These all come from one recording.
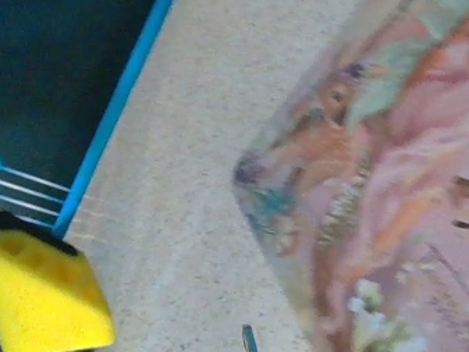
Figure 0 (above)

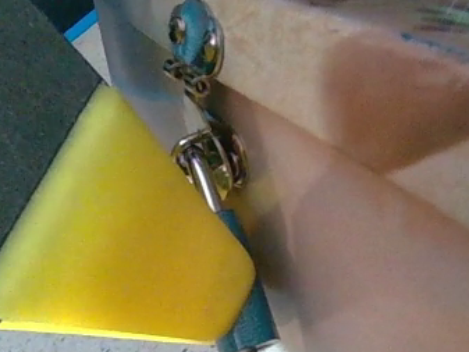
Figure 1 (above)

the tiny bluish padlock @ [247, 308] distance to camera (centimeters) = 9.1
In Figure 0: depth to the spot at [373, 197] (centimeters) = 19.2
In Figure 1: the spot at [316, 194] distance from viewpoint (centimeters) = 7.9
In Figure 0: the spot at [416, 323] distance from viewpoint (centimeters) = 16.0
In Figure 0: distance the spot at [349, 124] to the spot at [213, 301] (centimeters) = 21.5
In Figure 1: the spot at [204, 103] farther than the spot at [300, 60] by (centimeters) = 3.6
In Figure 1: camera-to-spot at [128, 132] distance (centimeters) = 7.6
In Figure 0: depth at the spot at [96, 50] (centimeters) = 70.5
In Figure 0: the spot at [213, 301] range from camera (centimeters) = 38.8
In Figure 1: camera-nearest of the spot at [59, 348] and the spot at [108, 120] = spot at [108, 120]
